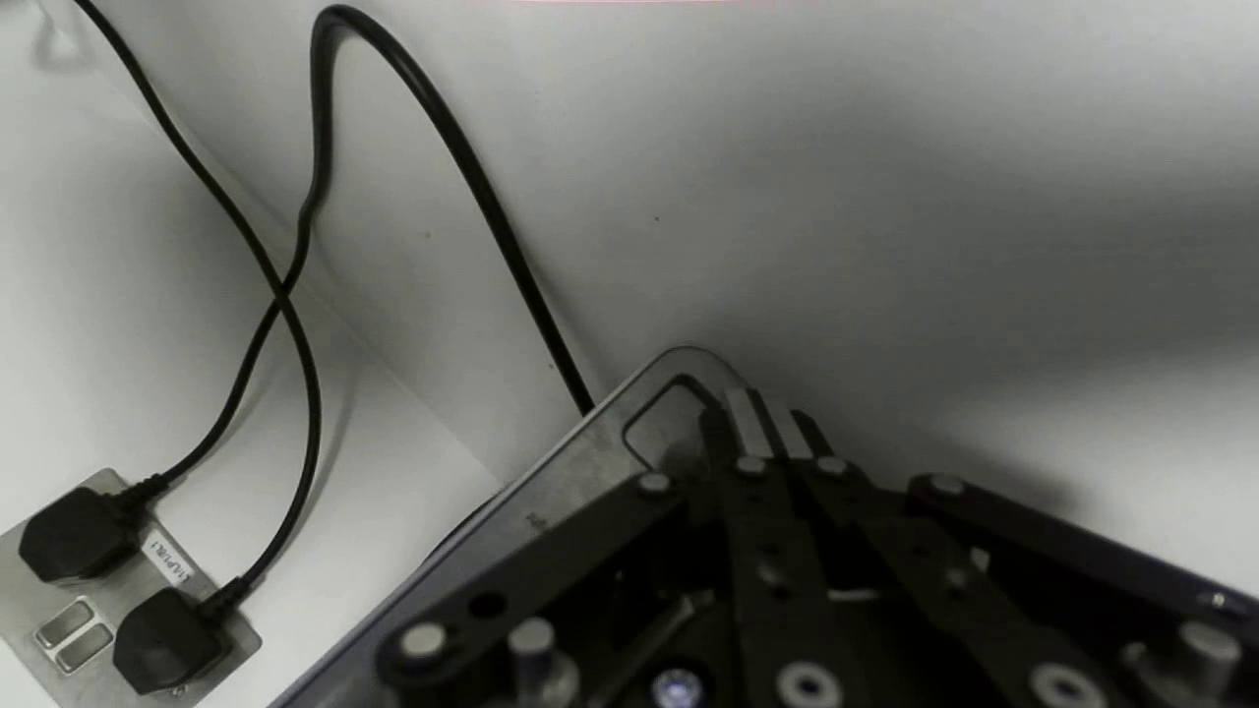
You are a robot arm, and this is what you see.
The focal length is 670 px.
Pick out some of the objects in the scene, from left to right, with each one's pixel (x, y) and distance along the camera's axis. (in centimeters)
1. metal wall socket: [63, 636], 36.8 cm
2. black power plug: [84, 534], 37.3 cm
3. black power plug: [166, 641], 36.0 cm
4. black power cable: [326, 34], 24.8 cm

